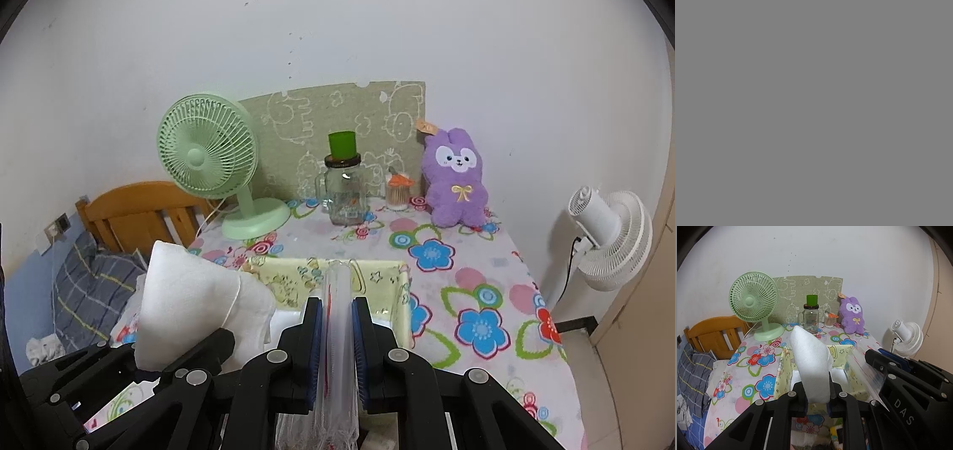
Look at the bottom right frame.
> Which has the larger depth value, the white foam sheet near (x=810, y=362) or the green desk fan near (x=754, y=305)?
the green desk fan
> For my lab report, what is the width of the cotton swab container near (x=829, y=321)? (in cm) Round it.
7 cm
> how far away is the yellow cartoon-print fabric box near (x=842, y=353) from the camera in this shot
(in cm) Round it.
30 cm
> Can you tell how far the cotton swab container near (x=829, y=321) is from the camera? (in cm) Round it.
56 cm
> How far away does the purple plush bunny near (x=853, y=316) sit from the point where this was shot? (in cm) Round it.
51 cm
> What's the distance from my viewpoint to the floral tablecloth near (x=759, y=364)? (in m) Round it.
0.35 m
